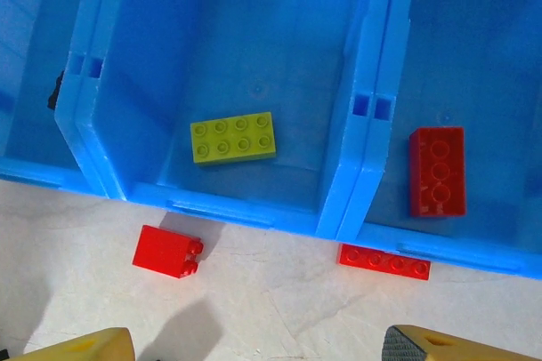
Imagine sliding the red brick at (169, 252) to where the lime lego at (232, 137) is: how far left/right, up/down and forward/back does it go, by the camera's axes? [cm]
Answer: right: 4.6cm, up: 8.7cm, forward: 1.1cm
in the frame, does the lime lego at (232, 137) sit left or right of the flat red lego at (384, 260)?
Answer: left
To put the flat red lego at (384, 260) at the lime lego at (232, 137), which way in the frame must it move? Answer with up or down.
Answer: up
